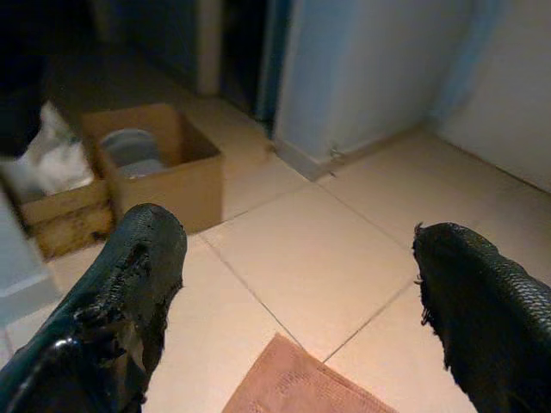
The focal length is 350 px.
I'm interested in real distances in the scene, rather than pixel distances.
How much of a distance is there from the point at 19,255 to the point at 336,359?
778 mm

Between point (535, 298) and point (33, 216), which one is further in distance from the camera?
point (33, 216)

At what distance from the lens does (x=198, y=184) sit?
99.0 cm

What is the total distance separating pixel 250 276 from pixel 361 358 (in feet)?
1.19

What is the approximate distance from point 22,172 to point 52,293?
0.999ft

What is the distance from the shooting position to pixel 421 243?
96 mm

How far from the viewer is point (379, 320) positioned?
0.96 metres

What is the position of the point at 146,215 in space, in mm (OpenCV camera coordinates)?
(-31, 3, 85)

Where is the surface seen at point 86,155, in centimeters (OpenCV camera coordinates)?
(-53.3, -13.3, 98.4)

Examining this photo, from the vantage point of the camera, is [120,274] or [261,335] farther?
[261,335]

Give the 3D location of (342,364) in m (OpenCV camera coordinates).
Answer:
(0.166, 0.402, 0.861)

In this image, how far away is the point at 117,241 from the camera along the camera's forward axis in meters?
0.07

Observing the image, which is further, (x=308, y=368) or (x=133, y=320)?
(x=308, y=368)

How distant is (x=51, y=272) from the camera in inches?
36.96

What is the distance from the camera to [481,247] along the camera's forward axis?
0.08 metres

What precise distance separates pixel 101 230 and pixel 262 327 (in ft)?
1.78

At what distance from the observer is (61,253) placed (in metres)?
0.97

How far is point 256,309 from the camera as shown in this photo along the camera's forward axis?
36.81 inches

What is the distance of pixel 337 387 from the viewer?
816mm

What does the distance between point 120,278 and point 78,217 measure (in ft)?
3.33

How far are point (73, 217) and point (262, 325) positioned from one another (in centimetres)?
58.0
